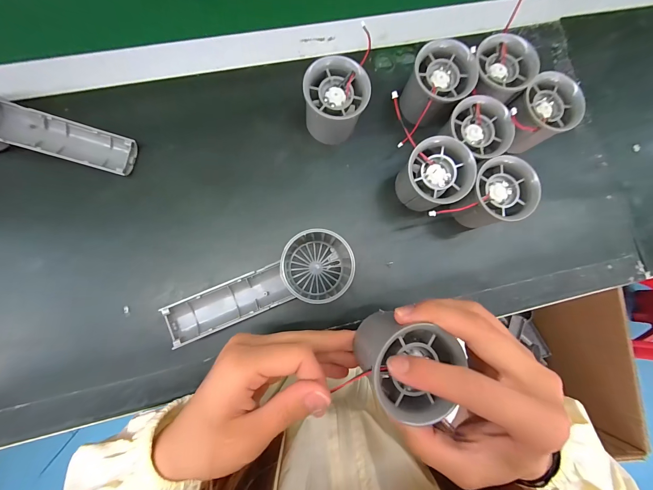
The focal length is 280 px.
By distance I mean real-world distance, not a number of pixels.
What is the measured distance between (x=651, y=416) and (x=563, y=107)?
153.6cm

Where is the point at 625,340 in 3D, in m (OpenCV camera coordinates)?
(0.651, 0.207, 0.605)

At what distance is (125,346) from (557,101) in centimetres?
45.5

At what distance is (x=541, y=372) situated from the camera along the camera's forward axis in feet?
0.482

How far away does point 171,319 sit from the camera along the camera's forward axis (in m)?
0.228

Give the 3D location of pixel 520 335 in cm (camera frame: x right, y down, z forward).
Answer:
(53.7, 25.0, 77.0)

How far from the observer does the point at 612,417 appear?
0.630m

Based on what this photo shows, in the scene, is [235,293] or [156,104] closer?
[235,293]

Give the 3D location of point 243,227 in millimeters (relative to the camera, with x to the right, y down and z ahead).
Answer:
(-81, -17, 270)

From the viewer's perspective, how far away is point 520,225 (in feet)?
0.954

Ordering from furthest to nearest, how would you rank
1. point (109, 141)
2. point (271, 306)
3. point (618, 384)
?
point (618, 384), point (109, 141), point (271, 306)

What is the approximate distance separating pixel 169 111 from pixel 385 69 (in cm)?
22.5

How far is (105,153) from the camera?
9.99 inches

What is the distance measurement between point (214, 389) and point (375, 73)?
1.044 feet

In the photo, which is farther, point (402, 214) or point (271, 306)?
point (402, 214)

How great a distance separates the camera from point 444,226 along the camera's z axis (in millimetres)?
288

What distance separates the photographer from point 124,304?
25.2 cm

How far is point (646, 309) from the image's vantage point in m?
1.008

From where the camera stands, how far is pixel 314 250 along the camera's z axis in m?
0.267

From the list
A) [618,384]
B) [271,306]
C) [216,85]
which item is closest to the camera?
[271,306]

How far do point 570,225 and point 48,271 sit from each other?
51.1cm

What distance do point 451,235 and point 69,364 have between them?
375 millimetres
